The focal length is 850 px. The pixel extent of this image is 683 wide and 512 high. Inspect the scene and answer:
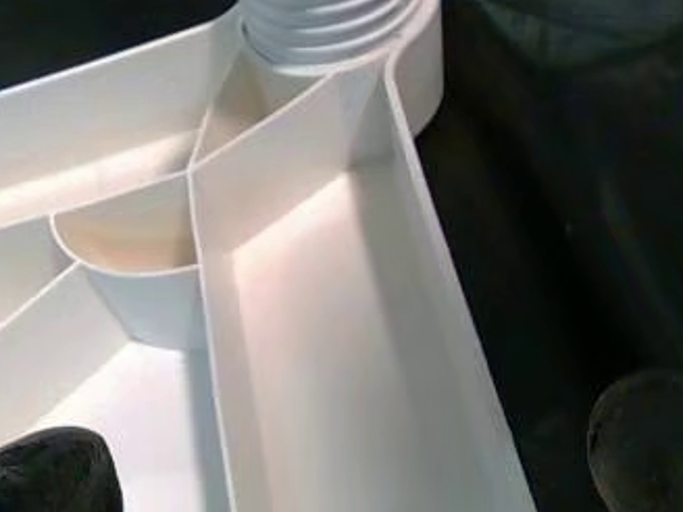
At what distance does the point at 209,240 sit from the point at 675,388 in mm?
111

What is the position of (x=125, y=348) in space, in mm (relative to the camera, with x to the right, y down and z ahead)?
(-48, 21, 186)

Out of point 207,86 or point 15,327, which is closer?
point 15,327

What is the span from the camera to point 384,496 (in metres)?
0.156

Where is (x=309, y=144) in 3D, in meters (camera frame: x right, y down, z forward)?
(-0.007, -0.025, 0.196)

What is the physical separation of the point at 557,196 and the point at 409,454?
0.241 ft

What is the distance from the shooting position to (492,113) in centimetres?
22.0

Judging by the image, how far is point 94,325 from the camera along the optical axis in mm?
181

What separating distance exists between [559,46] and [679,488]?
0.523 ft

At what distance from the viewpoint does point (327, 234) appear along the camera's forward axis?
192 millimetres

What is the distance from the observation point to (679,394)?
3.52 inches

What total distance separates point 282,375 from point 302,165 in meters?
0.048

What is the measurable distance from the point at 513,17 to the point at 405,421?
12.3 centimetres

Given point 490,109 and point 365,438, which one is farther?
point 490,109

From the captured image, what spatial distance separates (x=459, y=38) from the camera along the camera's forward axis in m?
0.237

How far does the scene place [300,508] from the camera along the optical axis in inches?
6.26

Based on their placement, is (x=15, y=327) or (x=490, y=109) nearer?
(x=15, y=327)

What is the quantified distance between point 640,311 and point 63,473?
0.129m

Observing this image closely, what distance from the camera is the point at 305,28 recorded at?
19.9cm

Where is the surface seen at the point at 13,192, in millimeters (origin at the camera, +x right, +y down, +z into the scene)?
(-91, -18, 234)

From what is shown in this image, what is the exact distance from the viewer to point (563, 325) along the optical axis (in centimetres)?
18.2
